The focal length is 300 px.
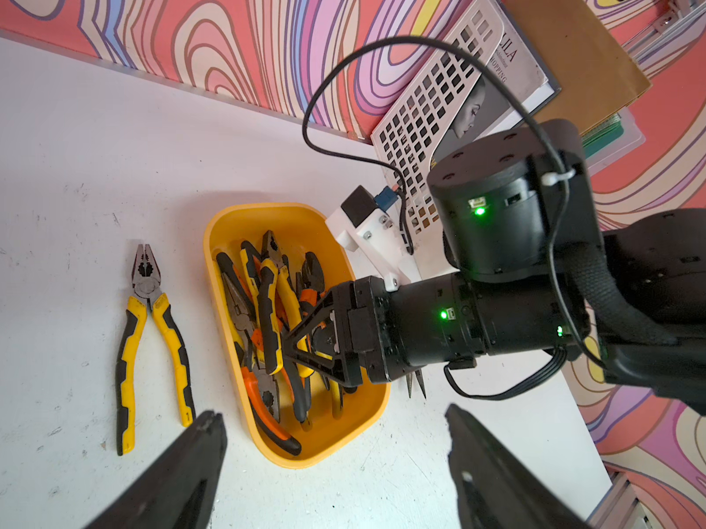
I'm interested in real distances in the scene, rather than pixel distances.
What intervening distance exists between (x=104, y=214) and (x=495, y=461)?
1.231 ft

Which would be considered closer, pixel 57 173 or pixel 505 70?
pixel 57 173

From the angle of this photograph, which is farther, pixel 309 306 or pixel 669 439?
pixel 669 439

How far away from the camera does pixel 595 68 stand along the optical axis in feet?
1.23

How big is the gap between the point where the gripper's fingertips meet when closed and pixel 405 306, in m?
0.14

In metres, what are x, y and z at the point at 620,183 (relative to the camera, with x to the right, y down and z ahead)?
(0.556, -0.160, 0.658)

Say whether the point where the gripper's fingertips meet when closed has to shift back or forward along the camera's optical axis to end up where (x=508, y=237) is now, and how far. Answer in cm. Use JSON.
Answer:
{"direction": "forward", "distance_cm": 6.8}

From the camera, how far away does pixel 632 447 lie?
65.5 centimetres

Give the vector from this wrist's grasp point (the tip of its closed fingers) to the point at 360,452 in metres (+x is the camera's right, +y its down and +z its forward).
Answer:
(0.014, 0.157, 0.255)

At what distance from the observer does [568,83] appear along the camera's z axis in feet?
1.31

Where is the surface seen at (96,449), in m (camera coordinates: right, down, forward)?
(-0.206, 0.139, 0.225)

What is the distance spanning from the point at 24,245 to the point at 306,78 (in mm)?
429

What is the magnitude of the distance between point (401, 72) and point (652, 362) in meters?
0.54

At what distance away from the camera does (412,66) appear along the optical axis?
1.773ft

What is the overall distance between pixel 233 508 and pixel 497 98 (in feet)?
1.82

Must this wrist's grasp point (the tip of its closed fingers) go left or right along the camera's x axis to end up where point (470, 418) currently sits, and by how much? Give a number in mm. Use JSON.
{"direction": "right", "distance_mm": 40}

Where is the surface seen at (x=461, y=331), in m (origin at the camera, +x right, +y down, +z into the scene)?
(0.071, 0.041, 0.202)

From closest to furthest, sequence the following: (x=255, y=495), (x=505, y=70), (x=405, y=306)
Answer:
(x=405, y=306), (x=255, y=495), (x=505, y=70)

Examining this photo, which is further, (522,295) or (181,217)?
(181,217)

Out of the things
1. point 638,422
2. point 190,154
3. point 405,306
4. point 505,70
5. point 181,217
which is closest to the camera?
point 405,306

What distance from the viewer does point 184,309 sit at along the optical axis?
11.80 inches

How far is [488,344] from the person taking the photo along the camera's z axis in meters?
0.20

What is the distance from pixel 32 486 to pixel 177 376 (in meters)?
0.11

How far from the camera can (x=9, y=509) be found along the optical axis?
0.19 metres

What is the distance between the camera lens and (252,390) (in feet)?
0.92

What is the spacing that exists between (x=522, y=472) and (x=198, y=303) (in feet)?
1.03

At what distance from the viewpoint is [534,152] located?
0.15 meters
